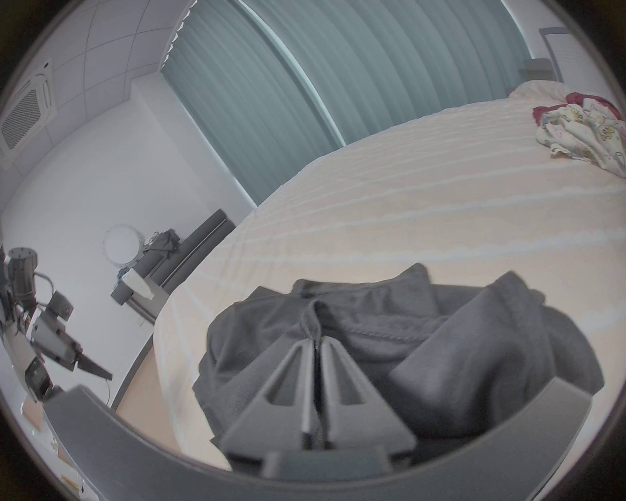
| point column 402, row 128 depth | 67.9 centimetres |
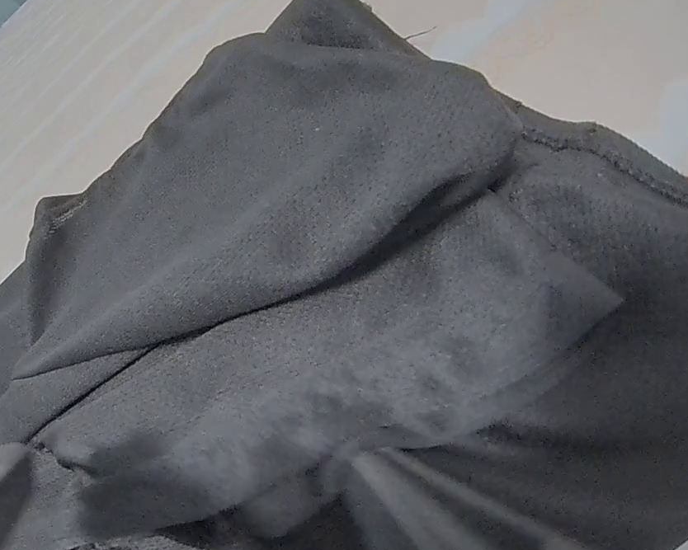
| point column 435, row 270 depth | 10.1 centimetres |
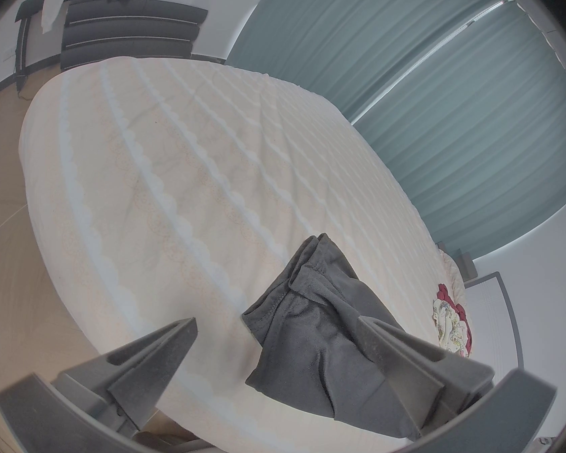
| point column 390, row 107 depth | 110.9 centimetres |
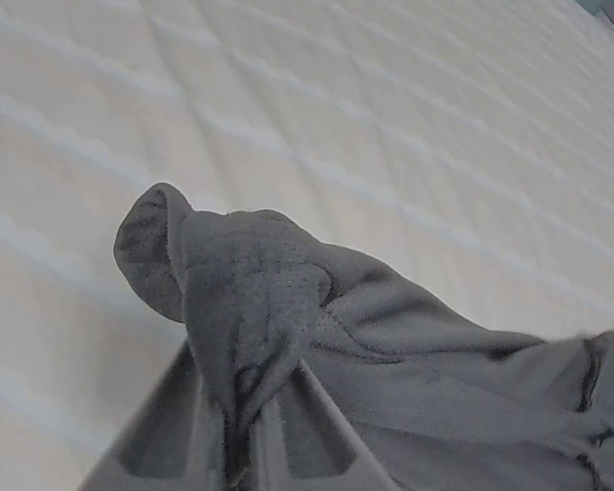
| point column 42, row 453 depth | 16.2 centimetres |
